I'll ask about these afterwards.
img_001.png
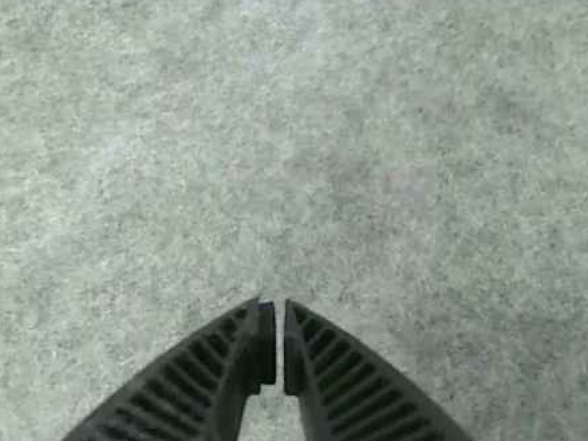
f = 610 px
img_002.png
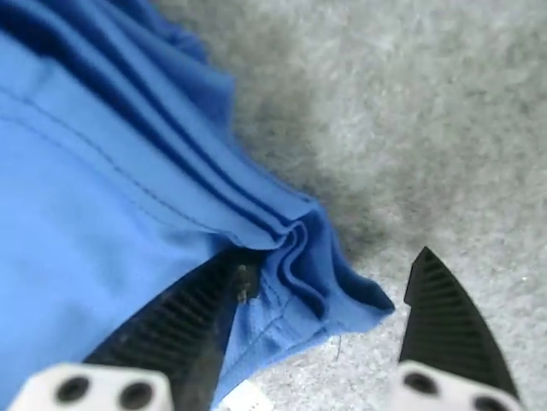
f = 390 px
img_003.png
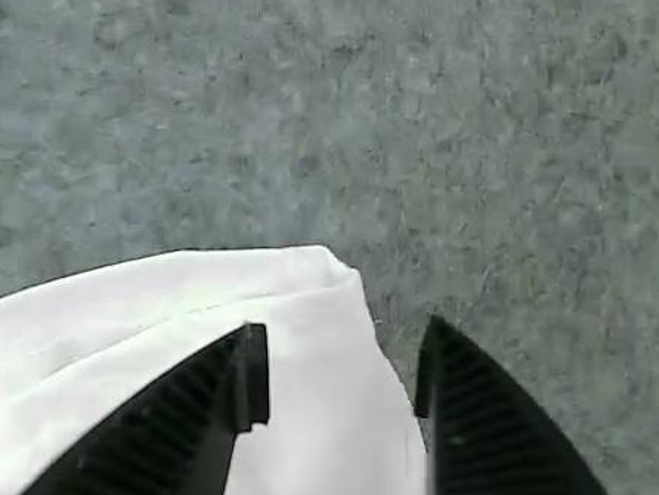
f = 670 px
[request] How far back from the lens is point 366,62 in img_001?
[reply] 17.1cm.
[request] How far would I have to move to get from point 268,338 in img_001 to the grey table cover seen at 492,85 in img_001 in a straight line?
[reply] 9.3cm.
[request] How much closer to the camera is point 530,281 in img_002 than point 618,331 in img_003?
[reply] 7.5cm.
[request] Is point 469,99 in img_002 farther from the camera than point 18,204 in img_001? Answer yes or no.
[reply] No.
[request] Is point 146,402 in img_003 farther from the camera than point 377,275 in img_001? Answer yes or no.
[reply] No.
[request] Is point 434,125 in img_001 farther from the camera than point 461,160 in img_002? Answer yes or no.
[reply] Yes.
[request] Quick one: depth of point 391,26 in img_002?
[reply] 8.3cm.
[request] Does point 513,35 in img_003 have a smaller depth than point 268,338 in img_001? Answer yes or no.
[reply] No.
